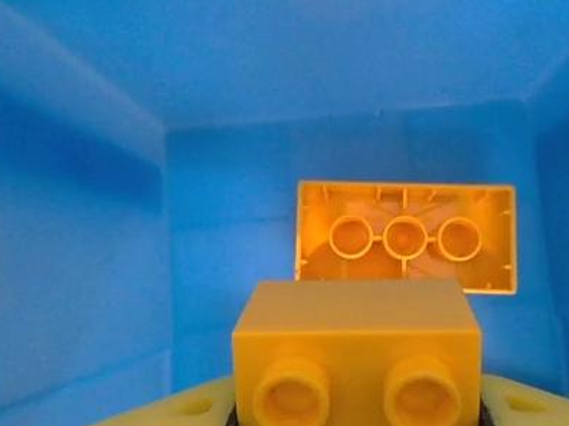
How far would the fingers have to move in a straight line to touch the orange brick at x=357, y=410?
0.8 in.
